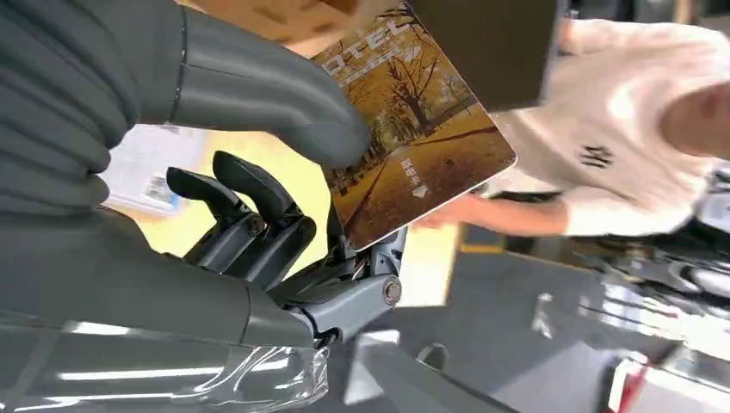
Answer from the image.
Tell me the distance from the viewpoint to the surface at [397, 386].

148 centimeters

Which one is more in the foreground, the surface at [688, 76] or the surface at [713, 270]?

The surface at [688, 76]

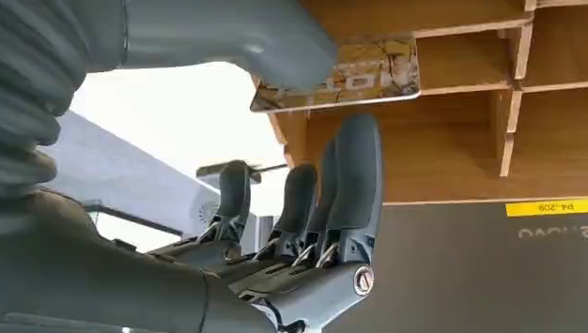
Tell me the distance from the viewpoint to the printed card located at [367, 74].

14 centimeters

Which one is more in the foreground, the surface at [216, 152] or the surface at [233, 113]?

The surface at [233, 113]

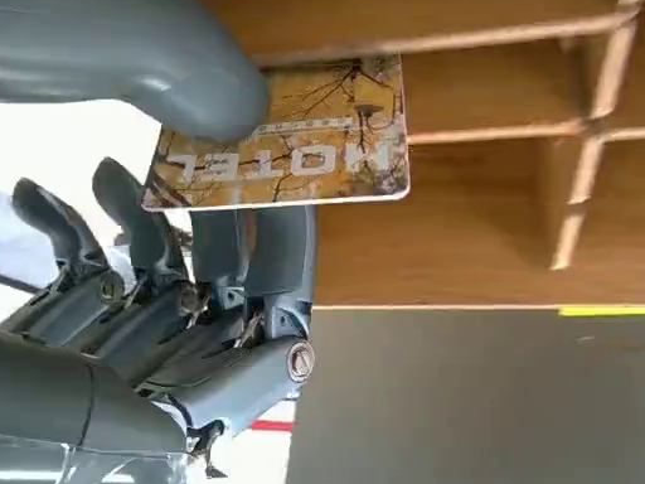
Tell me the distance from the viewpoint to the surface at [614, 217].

18 centimeters

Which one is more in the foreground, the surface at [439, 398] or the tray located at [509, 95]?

The tray located at [509, 95]

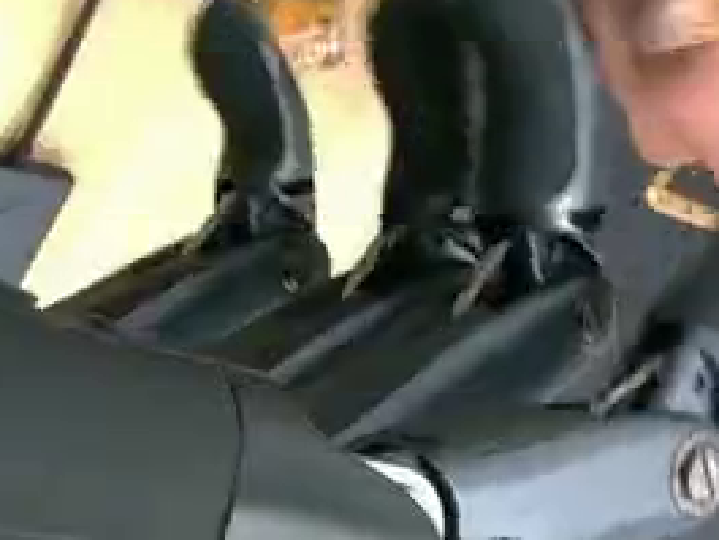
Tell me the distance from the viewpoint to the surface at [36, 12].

50 centimeters

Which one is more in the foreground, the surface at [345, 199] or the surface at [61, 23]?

The surface at [61, 23]

